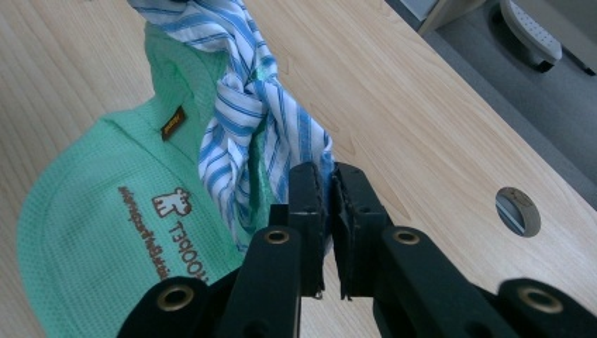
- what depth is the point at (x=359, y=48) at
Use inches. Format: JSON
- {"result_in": 13.0}
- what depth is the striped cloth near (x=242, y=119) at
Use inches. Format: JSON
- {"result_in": 3.9}
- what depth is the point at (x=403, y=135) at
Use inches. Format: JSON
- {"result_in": 11.5}
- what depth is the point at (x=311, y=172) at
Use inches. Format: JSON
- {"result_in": 3.4}
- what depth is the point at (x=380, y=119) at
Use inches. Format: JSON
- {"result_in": 11.6}
